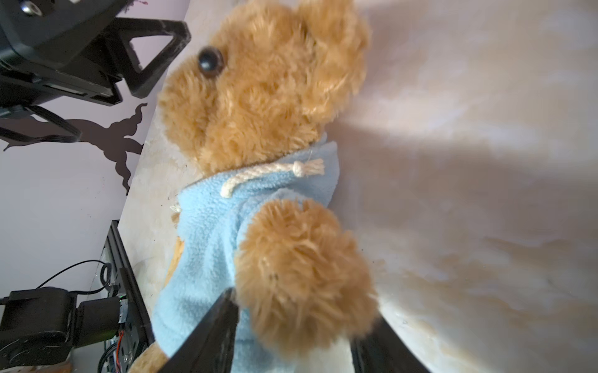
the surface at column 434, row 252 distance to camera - 12.1 centimetres
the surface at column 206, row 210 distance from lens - 12.7 centimetres
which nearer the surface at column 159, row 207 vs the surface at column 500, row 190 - the surface at column 500, row 190
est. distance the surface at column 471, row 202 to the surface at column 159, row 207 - 45.2 centimetres
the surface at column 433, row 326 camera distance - 11.5 centimetres
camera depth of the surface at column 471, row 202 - 11.4 centimetres
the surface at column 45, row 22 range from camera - 11.8 centimetres
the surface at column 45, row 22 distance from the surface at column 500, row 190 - 26.3 centimetres
